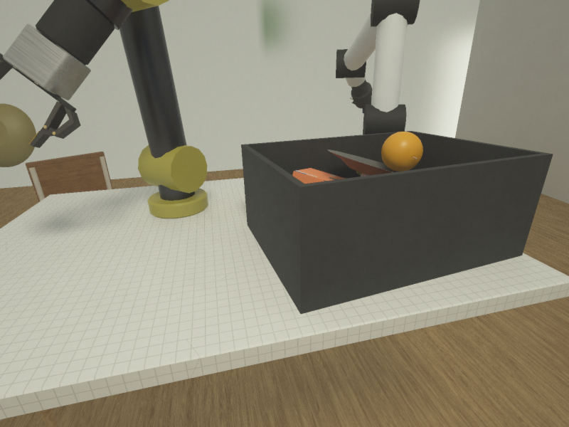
As seen in the photo, which lies farther from the camera: the spot at x=460, y=255 or the spot at x=161, y=390?
The spot at x=161, y=390.
As seen in the photo, which lies farther from the camera: the spot at x=415, y=295 or the spot at x=139, y=76?
The spot at x=139, y=76.
In this picture, how far from the camera is the spot at x=502, y=200?
44.9 cm.
how far apart the spot at x=253, y=300 and the spot at x=415, y=295
22.2 cm.
what depth is the spot at x=40, y=69 at
42.6 cm.
